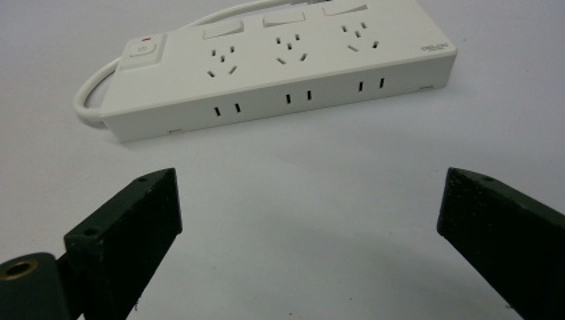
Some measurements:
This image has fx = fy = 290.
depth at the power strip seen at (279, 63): 17.6 centimeters
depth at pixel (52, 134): 20.4 centimeters
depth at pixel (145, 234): 7.4 centimeters
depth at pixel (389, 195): 14.0 centimeters
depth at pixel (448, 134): 15.8 centimeters
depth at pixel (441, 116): 16.6 centimeters
